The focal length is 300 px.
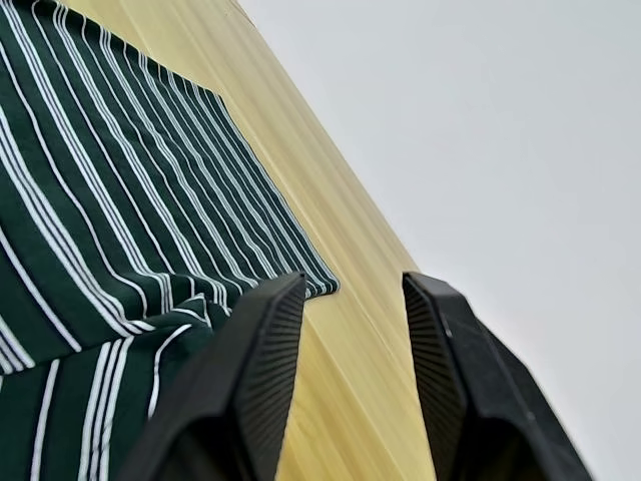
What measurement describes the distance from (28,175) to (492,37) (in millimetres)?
713

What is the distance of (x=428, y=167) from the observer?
0.62 metres

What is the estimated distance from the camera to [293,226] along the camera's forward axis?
0.37 m

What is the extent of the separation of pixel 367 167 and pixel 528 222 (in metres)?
0.33

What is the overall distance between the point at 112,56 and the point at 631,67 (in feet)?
2.47

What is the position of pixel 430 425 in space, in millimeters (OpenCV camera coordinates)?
(24, 39, 70)

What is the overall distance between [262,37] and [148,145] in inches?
24.37

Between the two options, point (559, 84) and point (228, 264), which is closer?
point (228, 264)

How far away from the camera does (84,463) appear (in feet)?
0.36

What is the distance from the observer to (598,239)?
1.763 ft

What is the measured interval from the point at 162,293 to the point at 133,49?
290 mm

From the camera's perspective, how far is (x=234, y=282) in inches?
9.02

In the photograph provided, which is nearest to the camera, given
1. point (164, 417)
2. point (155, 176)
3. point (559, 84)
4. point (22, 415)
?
point (164, 417)

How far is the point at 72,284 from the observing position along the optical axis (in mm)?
138

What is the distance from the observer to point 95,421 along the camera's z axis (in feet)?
0.39

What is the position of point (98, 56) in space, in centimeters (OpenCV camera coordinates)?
(-19.4, -17.1, 25.8)

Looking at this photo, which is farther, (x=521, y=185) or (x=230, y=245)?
(x=521, y=185)

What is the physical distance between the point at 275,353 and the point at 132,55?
1.207 feet

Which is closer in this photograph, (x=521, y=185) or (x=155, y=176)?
(x=155, y=176)

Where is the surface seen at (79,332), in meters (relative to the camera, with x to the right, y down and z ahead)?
(-0.106, 0.033, 0.131)

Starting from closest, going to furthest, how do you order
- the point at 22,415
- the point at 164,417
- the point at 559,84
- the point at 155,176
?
1. the point at 164,417
2. the point at 22,415
3. the point at 155,176
4. the point at 559,84

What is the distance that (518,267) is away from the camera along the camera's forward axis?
586mm

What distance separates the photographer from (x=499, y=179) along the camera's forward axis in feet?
1.90
